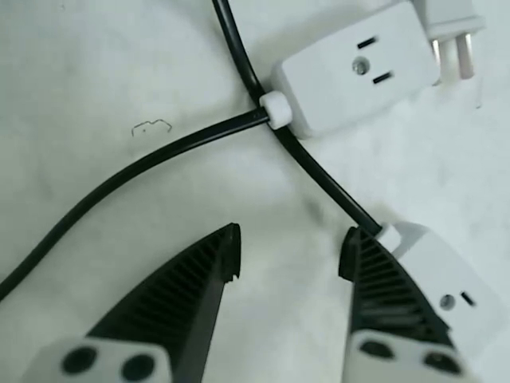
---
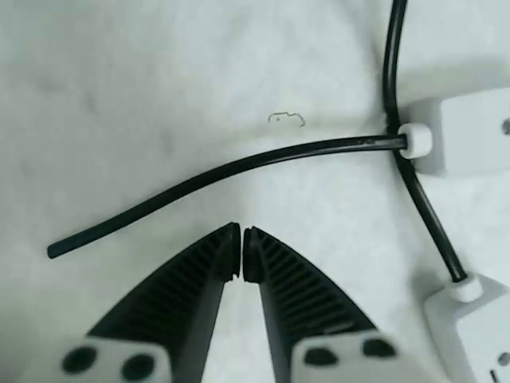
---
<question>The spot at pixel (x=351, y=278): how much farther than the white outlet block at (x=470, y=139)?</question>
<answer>2 centimetres</answer>
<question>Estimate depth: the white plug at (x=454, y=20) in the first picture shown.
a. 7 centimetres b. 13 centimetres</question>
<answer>b</answer>
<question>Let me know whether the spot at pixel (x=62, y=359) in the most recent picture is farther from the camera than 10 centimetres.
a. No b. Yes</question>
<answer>a</answer>
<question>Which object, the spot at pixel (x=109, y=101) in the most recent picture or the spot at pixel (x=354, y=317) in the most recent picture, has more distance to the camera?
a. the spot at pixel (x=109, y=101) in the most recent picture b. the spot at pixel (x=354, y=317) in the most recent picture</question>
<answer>a</answer>
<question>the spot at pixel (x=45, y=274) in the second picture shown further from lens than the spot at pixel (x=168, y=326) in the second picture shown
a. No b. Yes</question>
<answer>b</answer>
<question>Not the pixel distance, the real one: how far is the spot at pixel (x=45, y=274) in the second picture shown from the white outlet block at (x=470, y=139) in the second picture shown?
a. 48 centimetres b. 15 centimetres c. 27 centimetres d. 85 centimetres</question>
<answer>b</answer>
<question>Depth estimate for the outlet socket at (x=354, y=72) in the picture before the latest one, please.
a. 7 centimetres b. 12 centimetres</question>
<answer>b</answer>
